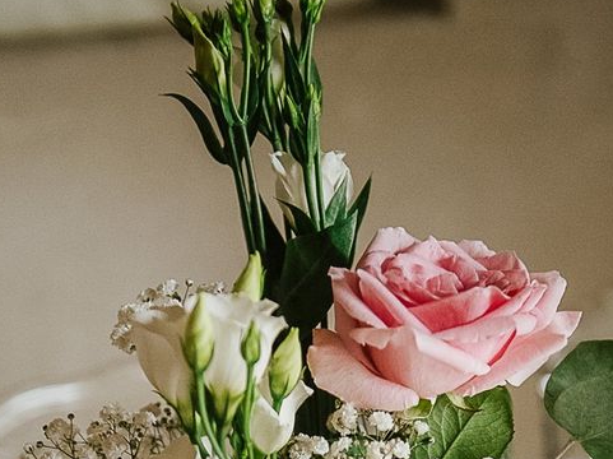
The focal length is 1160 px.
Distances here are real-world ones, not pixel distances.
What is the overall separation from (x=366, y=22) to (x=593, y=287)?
0.55 m

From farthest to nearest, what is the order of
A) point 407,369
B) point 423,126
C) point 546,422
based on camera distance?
point 423,126 > point 546,422 > point 407,369

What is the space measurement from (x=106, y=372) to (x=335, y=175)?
2.64ft

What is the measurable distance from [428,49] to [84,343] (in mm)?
664

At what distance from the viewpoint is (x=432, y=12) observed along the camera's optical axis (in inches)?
67.4

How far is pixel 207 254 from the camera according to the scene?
1.69 metres

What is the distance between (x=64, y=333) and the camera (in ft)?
5.52

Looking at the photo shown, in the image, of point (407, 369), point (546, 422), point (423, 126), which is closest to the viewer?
point (407, 369)

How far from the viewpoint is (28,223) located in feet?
5.39

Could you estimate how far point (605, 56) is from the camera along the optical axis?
5.80ft

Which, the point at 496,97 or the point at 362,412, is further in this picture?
the point at 496,97

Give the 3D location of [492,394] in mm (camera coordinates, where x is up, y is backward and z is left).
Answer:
(-82, -575, -92)

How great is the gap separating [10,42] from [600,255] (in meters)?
0.94

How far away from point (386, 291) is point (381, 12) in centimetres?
124

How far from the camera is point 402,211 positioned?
1.73 m

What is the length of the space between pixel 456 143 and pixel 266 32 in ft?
3.90

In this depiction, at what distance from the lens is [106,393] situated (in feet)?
4.39

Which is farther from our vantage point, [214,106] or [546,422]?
[546,422]

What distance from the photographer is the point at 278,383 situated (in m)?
0.49

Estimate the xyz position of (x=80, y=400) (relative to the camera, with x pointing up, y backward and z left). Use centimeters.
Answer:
(-20, -133, 26)

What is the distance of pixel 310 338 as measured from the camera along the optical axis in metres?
0.59

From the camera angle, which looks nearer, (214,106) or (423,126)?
(214,106)

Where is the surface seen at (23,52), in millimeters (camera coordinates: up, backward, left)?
(246, -1615, 395)
